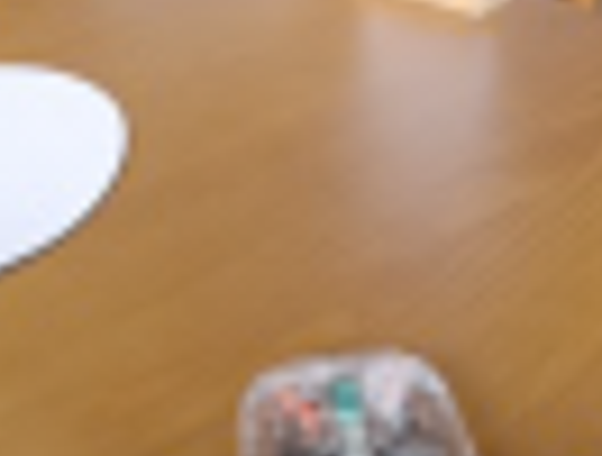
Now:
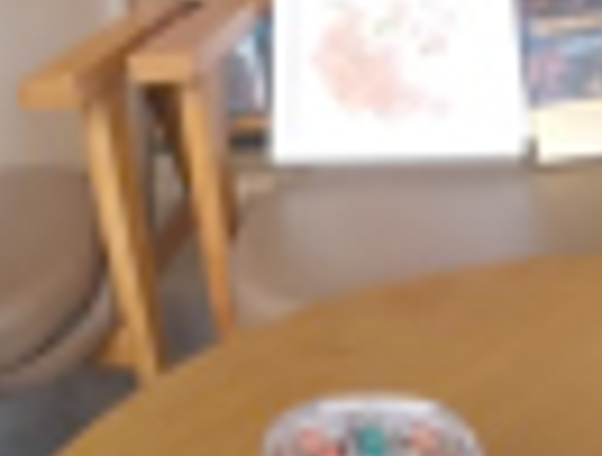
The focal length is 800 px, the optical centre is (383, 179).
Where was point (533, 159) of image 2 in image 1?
out of view
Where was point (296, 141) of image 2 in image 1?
out of view
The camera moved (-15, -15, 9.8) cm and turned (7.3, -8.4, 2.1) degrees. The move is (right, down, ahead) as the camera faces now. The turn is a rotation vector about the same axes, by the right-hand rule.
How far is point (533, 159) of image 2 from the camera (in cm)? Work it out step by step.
Same point in image 1: out of view, so can't triangulate
Depth by eye ≈ 90.6 cm
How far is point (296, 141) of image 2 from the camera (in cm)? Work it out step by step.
Same point in image 1: out of view, so can't triangulate
Depth by eye ≈ 95.0 cm
